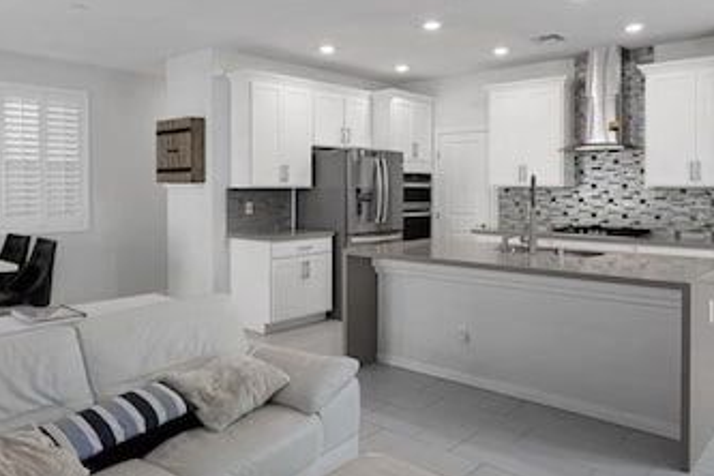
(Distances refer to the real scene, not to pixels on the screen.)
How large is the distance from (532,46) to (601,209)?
1.85m

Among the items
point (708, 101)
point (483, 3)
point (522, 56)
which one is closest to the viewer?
point (483, 3)

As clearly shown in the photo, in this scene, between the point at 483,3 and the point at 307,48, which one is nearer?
the point at 483,3

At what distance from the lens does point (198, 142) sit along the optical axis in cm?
585

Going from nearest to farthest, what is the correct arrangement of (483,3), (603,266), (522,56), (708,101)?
1. (603,266)
2. (483,3)
3. (708,101)
4. (522,56)

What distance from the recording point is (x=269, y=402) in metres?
2.74

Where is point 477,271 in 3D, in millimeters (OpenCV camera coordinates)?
(788, 207, 4091)

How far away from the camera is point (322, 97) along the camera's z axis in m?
6.42

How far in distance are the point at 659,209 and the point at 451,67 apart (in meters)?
2.63

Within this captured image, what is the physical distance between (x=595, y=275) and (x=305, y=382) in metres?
1.63

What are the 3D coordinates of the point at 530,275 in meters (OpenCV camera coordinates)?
(1.05, 0.22, 3.78)

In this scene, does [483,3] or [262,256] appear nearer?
[483,3]

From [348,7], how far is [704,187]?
3657 mm

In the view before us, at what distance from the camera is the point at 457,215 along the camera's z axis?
7.55 metres

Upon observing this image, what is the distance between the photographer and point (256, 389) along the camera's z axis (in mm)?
2603

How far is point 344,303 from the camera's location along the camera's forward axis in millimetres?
4532

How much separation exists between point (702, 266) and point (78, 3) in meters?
4.49

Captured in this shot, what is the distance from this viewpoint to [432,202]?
25.5 feet

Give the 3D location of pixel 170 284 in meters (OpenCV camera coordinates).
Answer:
(-1.98, 0.47, 6.47)

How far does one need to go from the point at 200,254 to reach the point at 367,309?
2178mm

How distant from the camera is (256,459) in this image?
228 centimetres

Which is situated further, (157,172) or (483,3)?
(157,172)

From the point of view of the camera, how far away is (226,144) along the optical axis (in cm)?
592
